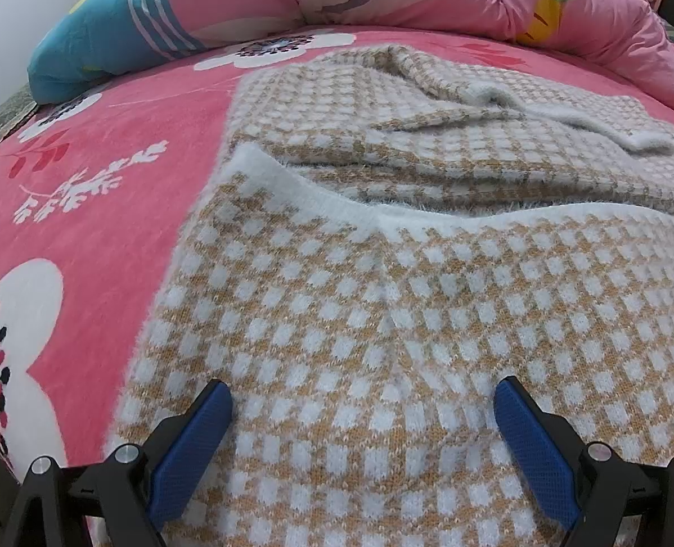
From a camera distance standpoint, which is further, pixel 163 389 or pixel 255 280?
pixel 255 280

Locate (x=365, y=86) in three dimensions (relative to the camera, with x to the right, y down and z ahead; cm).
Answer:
(1.7, -12.6, 20.9)

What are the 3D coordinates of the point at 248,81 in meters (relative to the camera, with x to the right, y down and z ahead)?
(-0.073, -0.155, 0.243)

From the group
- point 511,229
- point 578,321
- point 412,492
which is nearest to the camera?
point 412,492

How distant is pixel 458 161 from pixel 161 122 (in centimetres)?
27.7

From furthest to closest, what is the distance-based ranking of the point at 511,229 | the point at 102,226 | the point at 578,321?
the point at 102,226 > the point at 511,229 > the point at 578,321

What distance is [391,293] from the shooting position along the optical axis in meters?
0.128

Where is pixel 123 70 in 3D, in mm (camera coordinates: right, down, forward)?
(-427, -401, 498)

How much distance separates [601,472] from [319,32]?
2.120 feet

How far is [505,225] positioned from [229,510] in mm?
148

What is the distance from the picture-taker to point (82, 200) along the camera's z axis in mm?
215

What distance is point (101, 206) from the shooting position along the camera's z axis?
0.206 metres

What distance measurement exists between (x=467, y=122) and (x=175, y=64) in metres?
0.559

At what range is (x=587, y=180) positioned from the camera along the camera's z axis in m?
0.137

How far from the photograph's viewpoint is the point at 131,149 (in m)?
0.256

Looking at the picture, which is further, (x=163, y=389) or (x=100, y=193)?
(x=100, y=193)

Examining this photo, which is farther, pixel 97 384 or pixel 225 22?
pixel 225 22

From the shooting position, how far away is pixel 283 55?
1.365 ft

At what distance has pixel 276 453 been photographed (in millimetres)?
96

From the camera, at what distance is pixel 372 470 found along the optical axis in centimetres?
8.8

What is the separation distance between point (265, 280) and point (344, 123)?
0.098 meters

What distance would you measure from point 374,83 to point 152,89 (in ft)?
1.236

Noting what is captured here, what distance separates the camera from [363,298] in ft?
0.423
